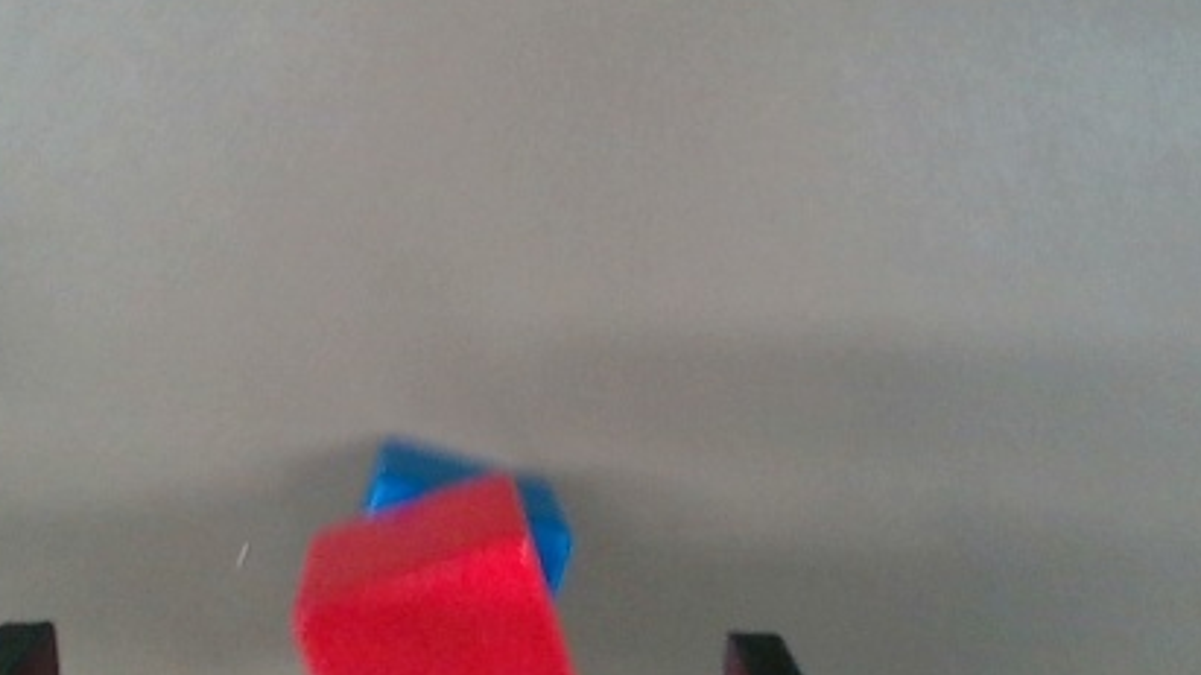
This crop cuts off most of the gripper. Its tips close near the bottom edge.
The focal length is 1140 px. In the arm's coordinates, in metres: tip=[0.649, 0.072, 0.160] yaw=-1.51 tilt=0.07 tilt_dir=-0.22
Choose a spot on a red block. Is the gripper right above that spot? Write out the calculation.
Red block: at (442, 647)
Going straight down, the gripper lands at: (423, 437)
Error right in the picture ~ 0.006 m
Error up in the picture ~ -0.019 m
Picture right, in the arm's axes = (cos(yaw), sin(yaw)) = (cos(-1.51), sin(-1.51)) = (0.061, -0.998)
Picture up, in the arm's axes = (-sin(yaw), cos(yaw)) = (0.998, 0.061)
Move = error right * picture right + error up * picture up = 0.006 * (0.061, -0.998) + (-0.019) * (0.998, 0.061) = (-0.019, -0.007) m
Target = tip + move = (0.649, 0.072) + (-0.019, -0.007) = (0.630, 0.065) m
Length of the move = sqrt((-0.019)**2 + (-0.007)**2) = 0.02025 m
Lined up (within 0.02 m)? 0.02025 >= 0.02, so no
